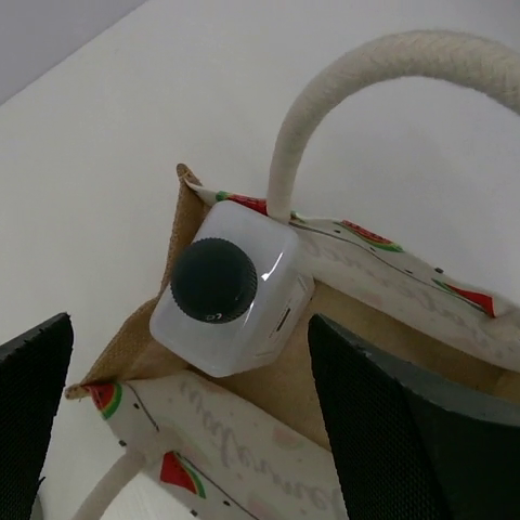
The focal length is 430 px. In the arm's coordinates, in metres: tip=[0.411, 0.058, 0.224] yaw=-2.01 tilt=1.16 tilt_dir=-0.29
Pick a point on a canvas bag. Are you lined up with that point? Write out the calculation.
Canvas bag: at (457, 329)
Where the gripper would land, going straight down: (219, 332)
Offset right in the image ~ 0.115 m
Offset up in the image ~ 0.007 m
Image right, in the arm's axes = (cos(yaw), sin(yaw)) = (cos(-2.01), sin(-2.01)) = (-0.425, -0.905)
Image up, in the arm's axes = (-sin(yaw), cos(yaw)) = (0.905, -0.425)
Move = offset right * image right + offset up * image up = 0.115 * (-0.425, -0.905) + 0.007 * (0.905, -0.425) = (-0.043, -0.107) m
Target = tip + move = (0.411, 0.058) + (-0.043, -0.107) = (0.368, -0.049) m
Distance to move = sqrt((-0.043)**2 + (-0.107)**2) = 0.115 m
Lined up (within 0.02 m)? 0.115 >= 0.02, so no
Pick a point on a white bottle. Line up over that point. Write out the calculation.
White bottle: at (234, 300)
Where the gripper would land, going straight down: (219, 332)
Offset right in the image ~ 0.011 m
Offset up in the image ~ 0.012 m
Image right, in the arm's axes = (cos(yaw), sin(yaw)) = (cos(-2.01), sin(-2.01)) = (-0.425, -0.905)
Image up, in the arm's axes = (-sin(yaw), cos(yaw)) = (0.905, -0.425)
Move = offset right * image right + offset up * image up = 0.011 * (-0.425, -0.905) + 0.012 * (0.905, -0.425) = (0.006, -0.015) m
Target = tip + move = (0.411, 0.058) + (0.006, -0.015) = (0.417, 0.043) m
Distance to move = sqrt(0.006**2 + (-0.015)**2) = 0.016 m
Lined up already (within 0.02 m)? 0.016 < 0.02, so yes
